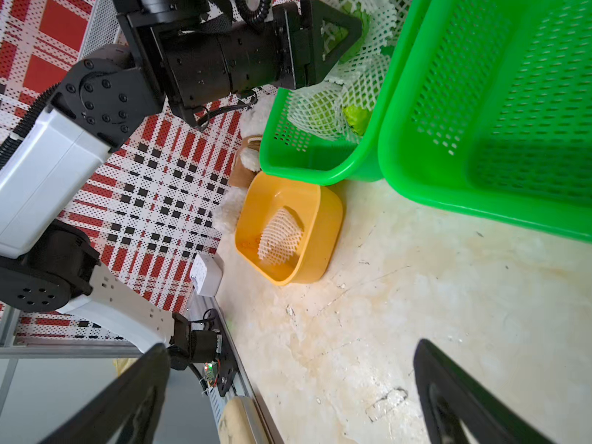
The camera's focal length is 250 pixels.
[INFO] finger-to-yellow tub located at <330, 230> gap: 0.272 meters
